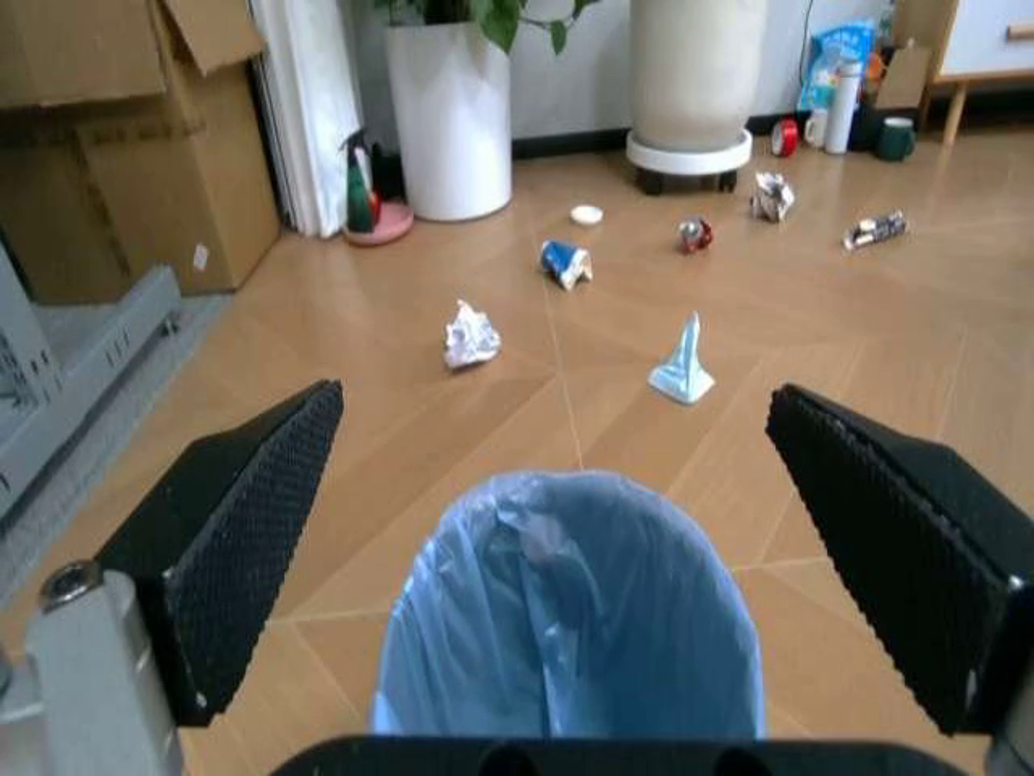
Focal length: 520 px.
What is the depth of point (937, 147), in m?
1.795
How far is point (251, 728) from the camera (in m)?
0.562
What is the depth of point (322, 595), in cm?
67.8
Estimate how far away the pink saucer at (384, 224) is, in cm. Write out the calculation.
True span ≈ 20.4 cm
Edges: (357, 245), (410, 207)
Span in the image = √((410 - 357)² + (245 - 207)²) = 65 px
Depth = focal length × true span / span in the image = 520 × 20.4 / 65 = 163.2 cm
